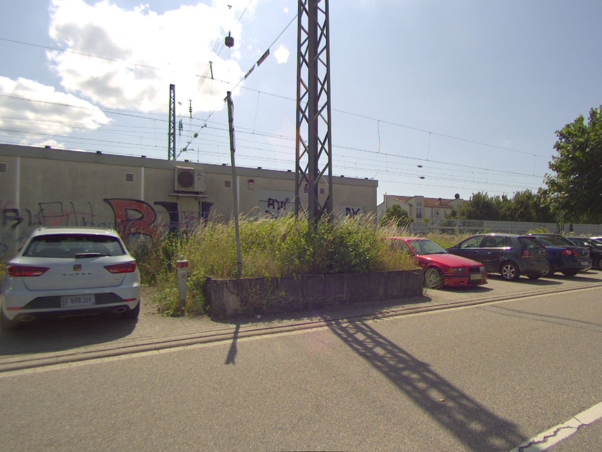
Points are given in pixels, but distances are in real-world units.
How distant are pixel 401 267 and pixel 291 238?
252cm

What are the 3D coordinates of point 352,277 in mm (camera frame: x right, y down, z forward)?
(1024, 993, 7332)

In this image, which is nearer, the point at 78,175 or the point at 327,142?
the point at 327,142

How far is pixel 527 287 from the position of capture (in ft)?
31.8

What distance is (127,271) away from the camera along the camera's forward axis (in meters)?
5.50

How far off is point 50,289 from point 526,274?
13.2m

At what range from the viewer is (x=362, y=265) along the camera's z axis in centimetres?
771

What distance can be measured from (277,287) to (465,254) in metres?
6.49

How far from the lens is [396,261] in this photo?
27.2 feet

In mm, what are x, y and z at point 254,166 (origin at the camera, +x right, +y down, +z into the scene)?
(-1649, -2029, 13235)

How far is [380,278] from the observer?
7.74m

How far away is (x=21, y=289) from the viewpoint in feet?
15.6

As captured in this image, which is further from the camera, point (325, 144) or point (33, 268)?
point (325, 144)

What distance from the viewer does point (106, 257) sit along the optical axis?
5343mm

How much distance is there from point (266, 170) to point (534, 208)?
5967cm

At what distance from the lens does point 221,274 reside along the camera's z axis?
21.6 feet

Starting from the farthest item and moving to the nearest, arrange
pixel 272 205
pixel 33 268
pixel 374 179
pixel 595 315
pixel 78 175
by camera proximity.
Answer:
pixel 374 179
pixel 272 205
pixel 78 175
pixel 595 315
pixel 33 268

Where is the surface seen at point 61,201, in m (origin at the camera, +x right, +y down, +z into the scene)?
(-6.72, -0.66, 10.69)

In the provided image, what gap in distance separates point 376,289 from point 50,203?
361 inches

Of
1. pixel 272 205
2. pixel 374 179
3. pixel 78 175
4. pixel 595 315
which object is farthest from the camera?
pixel 374 179

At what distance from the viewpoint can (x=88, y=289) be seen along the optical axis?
506 cm

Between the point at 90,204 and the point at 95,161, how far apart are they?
47.8 inches

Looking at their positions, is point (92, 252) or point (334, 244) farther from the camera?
point (334, 244)
